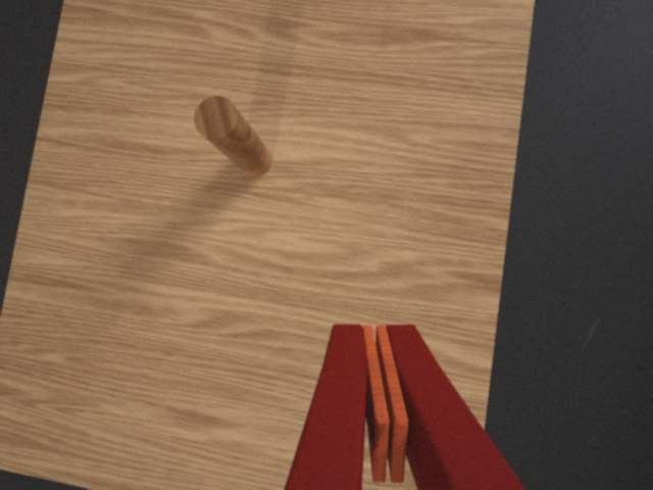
Q1. What is the two-direction offset between the gripper axis and the point at <312, 187>?
A1. 2.1 centimeters left and 0.8 centimeters up to line up with the point at <312, 187>.

Q2. how far to strafe and how far to raise or lower to aim at the cylinder at <233, 135>
A2. The move is 5.3 centimeters left and 4.1 centimeters up.

Q3. Looking at this photo, what's the depth of the cylinder at <233, 135>?
A3. 19.0 centimeters.

Q4. How far must the fingertips go to be at the point at <86, 289>?
A4. 21.9 centimeters away.

